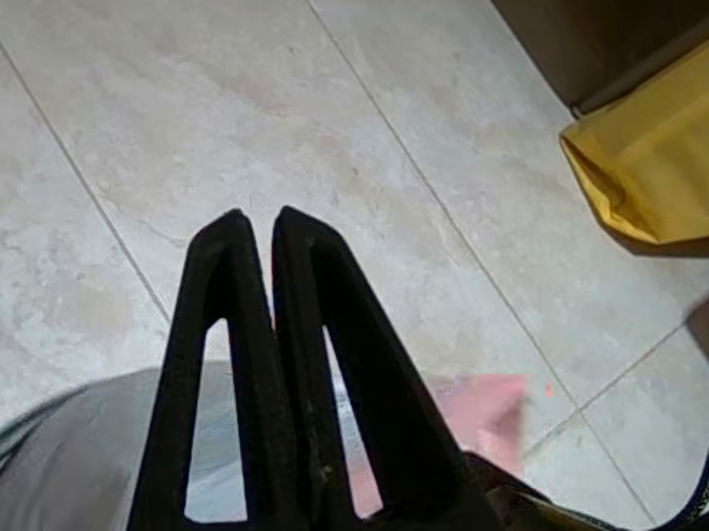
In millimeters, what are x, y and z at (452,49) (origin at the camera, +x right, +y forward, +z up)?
(78, 820, 183)

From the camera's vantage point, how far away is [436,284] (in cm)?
73.7

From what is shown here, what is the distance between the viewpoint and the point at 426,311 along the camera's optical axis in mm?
725

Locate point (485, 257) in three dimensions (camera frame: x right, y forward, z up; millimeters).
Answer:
(98, 764, 6)

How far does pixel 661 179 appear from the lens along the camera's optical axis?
0.794m

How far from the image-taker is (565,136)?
83.7 centimetres

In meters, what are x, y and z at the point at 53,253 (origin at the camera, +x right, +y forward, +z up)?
(-0.204, 0.611, 0.009)

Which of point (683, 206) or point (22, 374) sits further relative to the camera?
point (683, 206)

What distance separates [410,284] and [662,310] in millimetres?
230

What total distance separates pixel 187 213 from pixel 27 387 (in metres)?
0.177

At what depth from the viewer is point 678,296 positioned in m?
0.837

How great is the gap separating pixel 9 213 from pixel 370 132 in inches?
11.62

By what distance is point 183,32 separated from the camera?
712mm

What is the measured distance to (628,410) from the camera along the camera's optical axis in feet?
2.546

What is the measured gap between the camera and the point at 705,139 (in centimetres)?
75.3

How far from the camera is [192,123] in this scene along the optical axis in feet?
2.267

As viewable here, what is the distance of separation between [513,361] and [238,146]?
10.50 inches

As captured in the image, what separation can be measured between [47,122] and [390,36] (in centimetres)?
30.4

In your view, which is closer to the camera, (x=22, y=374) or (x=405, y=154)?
(x=22, y=374)

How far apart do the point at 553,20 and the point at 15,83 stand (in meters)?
0.487
